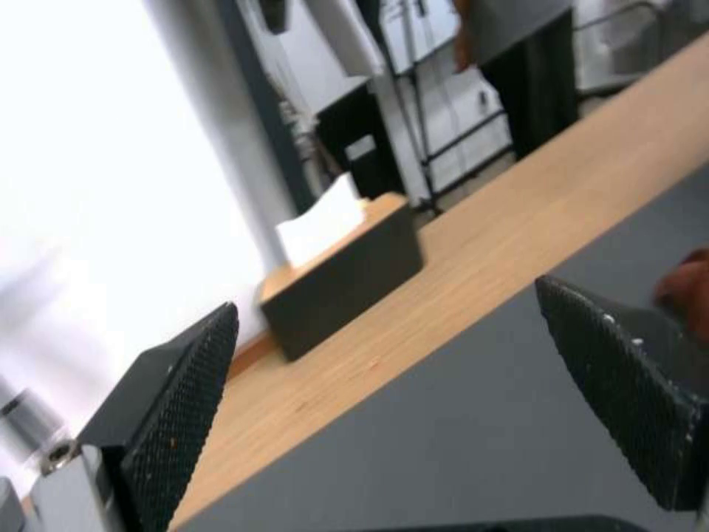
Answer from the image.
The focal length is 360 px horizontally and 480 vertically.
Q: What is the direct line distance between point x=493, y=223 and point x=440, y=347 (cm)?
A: Just about 21.6 centimeters.
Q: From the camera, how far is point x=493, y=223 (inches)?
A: Maybe 21.1 inches.
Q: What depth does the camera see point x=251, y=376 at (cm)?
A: The camera is 53.2 centimeters from point x=251, y=376.
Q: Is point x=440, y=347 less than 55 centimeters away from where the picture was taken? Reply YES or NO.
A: YES.
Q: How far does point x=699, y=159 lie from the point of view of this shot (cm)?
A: Approximately 44.1 centimeters.
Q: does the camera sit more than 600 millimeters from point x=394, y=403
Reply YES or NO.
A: NO.
